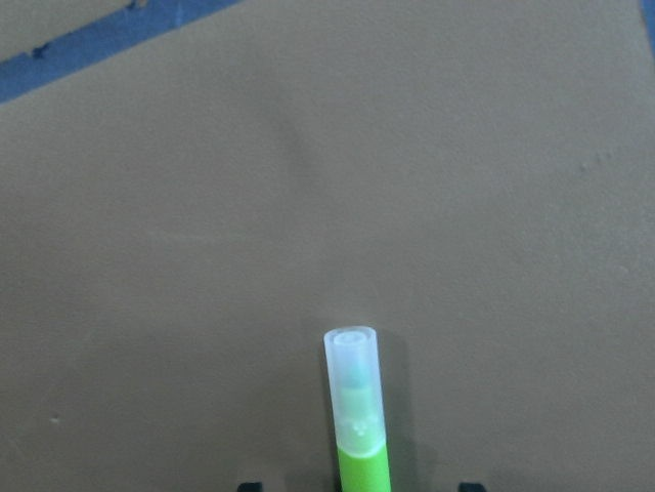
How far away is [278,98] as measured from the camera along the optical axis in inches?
5.37

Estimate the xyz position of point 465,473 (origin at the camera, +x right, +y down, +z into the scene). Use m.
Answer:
(0.046, 0.076, 0.161)

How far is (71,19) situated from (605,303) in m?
0.179

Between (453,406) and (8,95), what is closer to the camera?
(8,95)

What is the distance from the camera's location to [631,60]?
13.7 centimetres

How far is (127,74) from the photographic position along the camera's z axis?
5.28 inches

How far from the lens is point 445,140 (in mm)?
140

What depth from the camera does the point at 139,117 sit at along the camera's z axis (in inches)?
5.38

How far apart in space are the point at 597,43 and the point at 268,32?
94 millimetres

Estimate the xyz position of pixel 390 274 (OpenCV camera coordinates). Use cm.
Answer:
(1.9, 0.8, 14.7)

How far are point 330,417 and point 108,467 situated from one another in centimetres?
7.6

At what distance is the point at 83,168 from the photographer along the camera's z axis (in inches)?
5.47

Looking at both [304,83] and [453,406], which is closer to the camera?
[304,83]

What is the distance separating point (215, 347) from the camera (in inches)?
5.93

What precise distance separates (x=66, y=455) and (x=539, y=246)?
0.548 ft

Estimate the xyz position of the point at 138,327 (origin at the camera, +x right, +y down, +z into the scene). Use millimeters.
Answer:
(-59, 25, 149)

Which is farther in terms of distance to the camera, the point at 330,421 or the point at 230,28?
the point at 330,421

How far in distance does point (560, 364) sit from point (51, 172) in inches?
6.61

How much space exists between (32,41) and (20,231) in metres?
0.054

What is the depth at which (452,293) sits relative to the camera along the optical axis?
14.9 cm

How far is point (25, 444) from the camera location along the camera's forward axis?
6.12 inches
